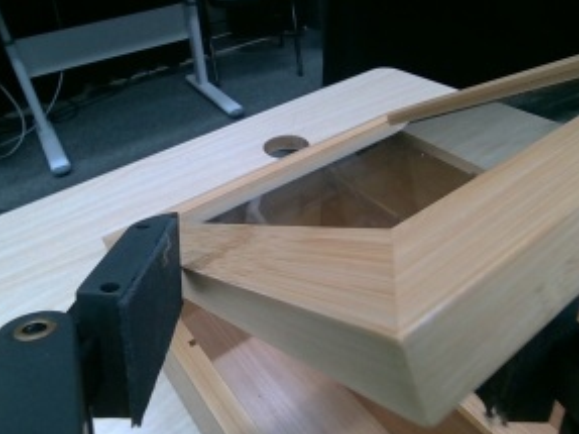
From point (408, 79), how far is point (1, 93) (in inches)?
84.26

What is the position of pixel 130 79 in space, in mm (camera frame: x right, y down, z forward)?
(-895, -769, 2418)

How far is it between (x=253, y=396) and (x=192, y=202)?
124 mm

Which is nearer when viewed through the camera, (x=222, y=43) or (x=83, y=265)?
(x=83, y=265)

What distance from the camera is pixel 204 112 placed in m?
2.063

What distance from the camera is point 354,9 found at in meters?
1.526

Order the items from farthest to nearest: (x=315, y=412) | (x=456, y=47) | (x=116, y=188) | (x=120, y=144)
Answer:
(x=120, y=144) > (x=456, y=47) > (x=116, y=188) > (x=315, y=412)

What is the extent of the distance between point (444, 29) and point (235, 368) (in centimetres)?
128.0

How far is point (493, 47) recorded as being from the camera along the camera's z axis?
117.8 cm

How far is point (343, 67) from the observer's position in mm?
1684

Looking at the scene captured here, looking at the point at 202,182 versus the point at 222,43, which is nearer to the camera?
the point at 202,182

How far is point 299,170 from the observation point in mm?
300

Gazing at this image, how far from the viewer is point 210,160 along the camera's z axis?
1.527ft

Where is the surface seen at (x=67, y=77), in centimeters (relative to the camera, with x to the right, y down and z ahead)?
(-116.2, -72.8, 223.4)

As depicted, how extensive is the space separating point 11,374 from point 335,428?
8.50 inches

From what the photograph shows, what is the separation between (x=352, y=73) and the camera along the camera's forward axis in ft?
5.462

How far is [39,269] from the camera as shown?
344mm
